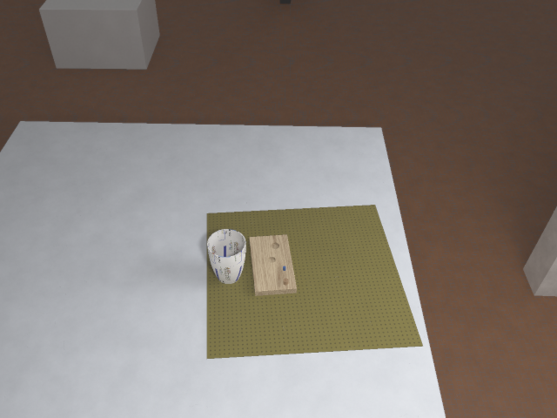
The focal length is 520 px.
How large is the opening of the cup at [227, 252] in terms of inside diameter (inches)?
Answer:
3
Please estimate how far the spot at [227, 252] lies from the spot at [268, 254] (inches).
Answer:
4
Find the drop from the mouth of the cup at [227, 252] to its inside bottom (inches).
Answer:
4
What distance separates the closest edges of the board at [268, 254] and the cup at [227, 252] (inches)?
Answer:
1
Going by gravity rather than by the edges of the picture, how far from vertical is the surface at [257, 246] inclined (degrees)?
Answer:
90
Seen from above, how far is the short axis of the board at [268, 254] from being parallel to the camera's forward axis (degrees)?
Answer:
83
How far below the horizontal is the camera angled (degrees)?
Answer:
44
